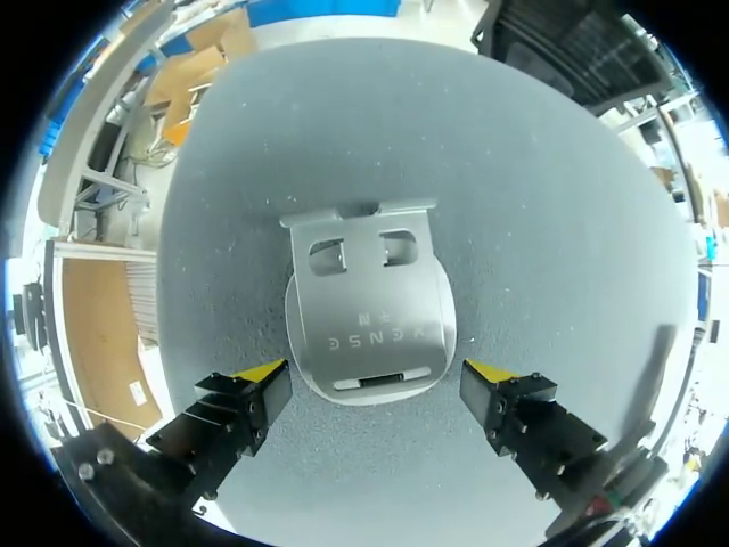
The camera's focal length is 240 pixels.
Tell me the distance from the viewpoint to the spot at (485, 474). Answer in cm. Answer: 12.5
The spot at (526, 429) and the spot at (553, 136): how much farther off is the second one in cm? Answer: 7.5
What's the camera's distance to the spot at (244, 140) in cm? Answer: 11.2
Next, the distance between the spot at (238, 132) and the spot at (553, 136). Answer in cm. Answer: 22.9
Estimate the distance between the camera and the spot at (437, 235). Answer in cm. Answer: 12.0
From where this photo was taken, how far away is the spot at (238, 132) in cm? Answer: 11.2
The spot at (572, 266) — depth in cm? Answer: 12.6
